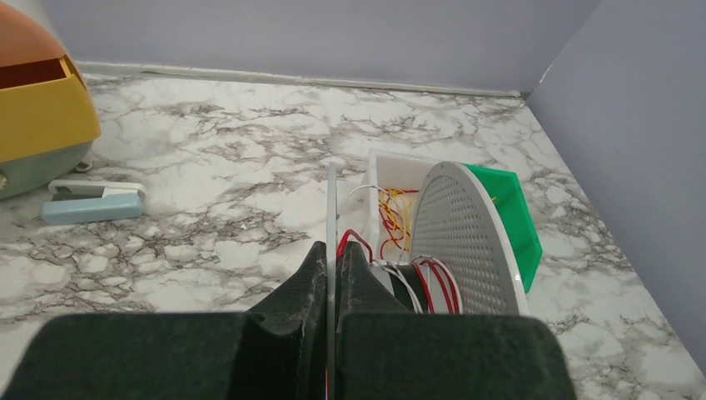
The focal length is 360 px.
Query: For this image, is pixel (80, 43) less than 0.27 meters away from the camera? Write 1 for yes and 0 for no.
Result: 0
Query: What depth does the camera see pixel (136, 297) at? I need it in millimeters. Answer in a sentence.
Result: Pixel (136, 297) is at a depth of 409 millimeters.
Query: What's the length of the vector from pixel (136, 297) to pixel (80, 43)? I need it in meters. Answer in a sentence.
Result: The estimated distance from pixel (80, 43) to pixel (136, 297) is 0.445 meters.
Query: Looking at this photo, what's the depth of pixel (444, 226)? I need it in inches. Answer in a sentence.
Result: Looking through the camera, pixel (444, 226) is about 7.4 inches away.
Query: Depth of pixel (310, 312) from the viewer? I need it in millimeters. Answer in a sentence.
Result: The depth of pixel (310, 312) is 77 millimeters.
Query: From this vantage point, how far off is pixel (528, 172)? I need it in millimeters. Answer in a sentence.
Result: Pixel (528, 172) appears at a camera distance of 701 millimeters.
